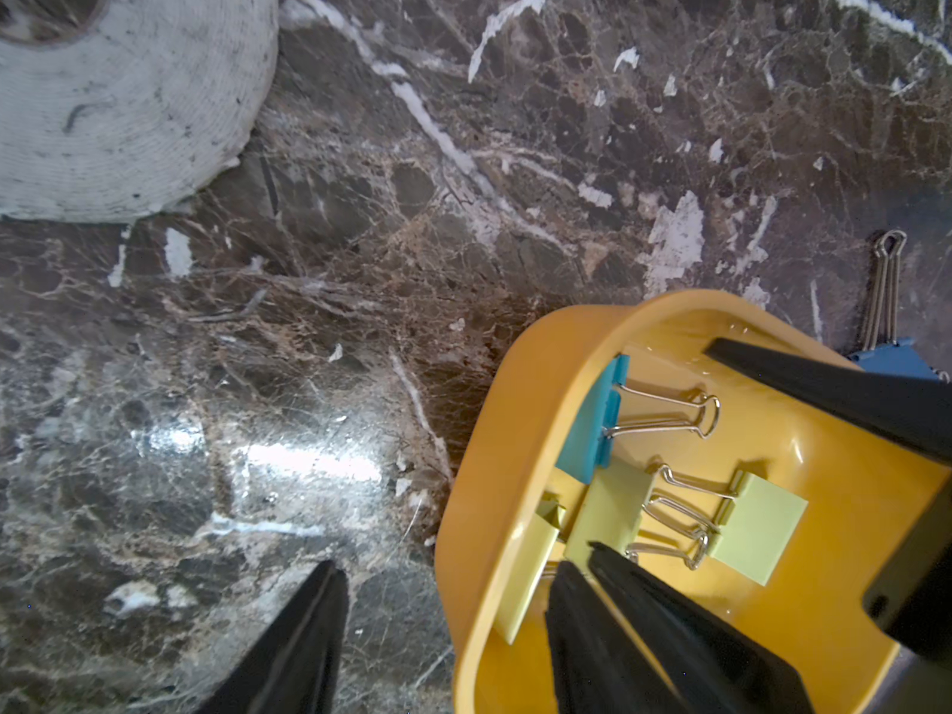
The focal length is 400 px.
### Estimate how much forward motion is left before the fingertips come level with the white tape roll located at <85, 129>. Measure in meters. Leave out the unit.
0.060

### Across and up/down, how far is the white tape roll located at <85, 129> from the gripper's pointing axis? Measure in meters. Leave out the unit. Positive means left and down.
0.098, -0.090

